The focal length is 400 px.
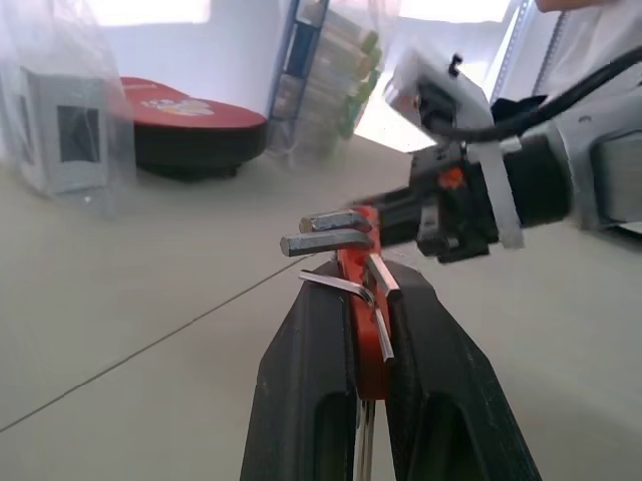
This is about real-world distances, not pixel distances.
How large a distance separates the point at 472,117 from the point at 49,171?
39.5 cm

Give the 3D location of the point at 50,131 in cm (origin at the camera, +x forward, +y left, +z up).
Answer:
(38.1, 26.2, 10.7)

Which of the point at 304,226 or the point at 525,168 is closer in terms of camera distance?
the point at 304,226

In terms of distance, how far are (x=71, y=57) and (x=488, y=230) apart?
15.67 inches

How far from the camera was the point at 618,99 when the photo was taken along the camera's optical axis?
0.179 metres

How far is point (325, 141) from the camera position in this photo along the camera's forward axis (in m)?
0.635

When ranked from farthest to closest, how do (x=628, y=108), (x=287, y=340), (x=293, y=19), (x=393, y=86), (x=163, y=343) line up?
(x=293, y=19)
(x=163, y=343)
(x=393, y=86)
(x=628, y=108)
(x=287, y=340)

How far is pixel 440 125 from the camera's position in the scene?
0.206 metres

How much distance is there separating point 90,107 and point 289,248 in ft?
1.312

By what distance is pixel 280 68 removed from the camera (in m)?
0.571

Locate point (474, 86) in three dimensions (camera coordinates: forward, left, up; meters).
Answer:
(0.213, -0.084, 0.084)

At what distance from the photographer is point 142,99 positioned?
0.493 metres

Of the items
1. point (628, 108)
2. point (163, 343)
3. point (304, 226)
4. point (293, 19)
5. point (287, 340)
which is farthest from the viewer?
point (293, 19)

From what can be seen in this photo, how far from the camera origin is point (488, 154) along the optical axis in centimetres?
19.4

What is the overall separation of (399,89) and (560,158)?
0.087m

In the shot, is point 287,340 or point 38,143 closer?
point 287,340

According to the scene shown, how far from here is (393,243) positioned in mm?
229

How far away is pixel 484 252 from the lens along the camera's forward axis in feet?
0.711

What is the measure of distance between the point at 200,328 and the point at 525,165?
9.03 inches

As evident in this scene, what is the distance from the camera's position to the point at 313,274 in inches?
3.16

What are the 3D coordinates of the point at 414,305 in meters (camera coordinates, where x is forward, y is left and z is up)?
(0.071, -0.017, -0.012)

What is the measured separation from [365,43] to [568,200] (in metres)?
0.482

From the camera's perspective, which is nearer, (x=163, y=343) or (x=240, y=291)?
(x=163, y=343)
